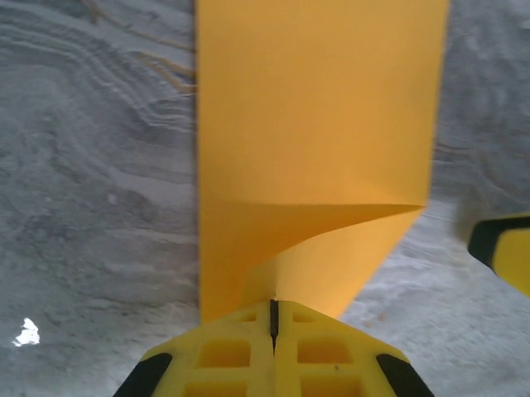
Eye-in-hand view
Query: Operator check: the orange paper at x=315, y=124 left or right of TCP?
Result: Right, that's it.
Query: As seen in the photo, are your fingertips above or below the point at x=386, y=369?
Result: The fingertips appear above the point at x=386, y=369 in the photo.
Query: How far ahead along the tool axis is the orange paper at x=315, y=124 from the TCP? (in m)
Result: About 0.04 m along the axis.
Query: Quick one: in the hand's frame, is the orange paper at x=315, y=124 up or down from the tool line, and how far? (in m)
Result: You need 0.05 m up.
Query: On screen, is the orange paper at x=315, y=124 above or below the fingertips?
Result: The orange paper at x=315, y=124 appears above the fingertips in the photo.
